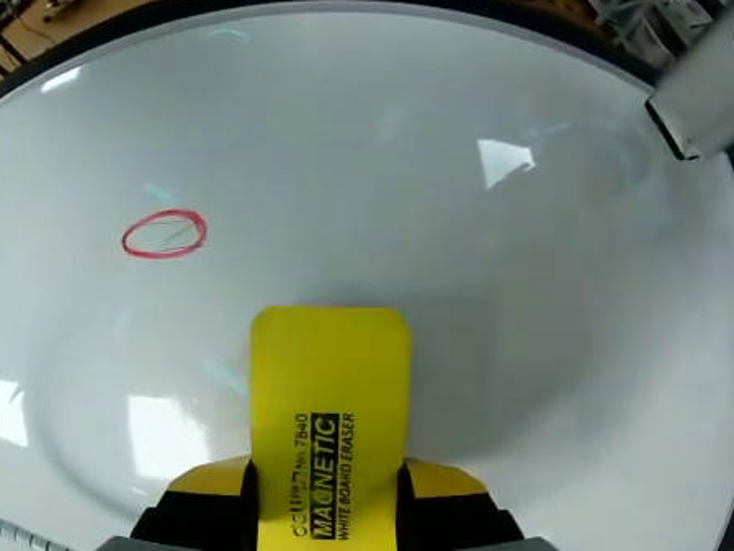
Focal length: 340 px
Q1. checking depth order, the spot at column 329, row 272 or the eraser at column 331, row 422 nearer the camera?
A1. The eraser at column 331, row 422.

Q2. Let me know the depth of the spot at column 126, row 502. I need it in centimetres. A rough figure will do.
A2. 10 cm.

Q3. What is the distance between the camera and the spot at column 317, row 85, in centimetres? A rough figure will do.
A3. 15 cm.

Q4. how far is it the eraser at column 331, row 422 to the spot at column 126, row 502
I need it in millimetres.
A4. 117 mm.

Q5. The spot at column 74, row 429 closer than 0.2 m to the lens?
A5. Yes.

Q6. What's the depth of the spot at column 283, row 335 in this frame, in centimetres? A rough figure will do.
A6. 9 cm.

